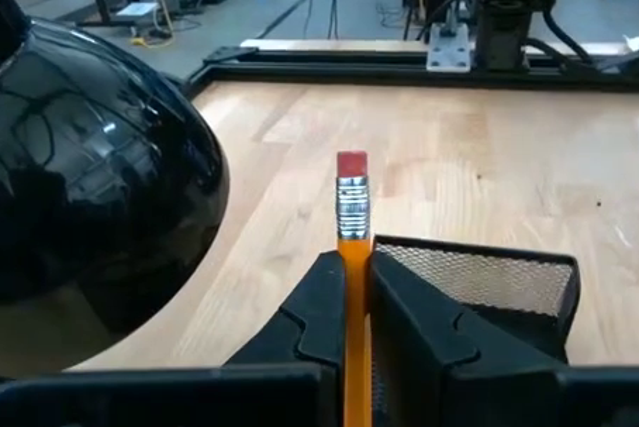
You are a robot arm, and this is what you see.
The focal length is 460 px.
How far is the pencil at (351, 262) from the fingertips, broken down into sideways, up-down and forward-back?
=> Left by 0.1 cm; up by 0.5 cm; back by 0.6 cm
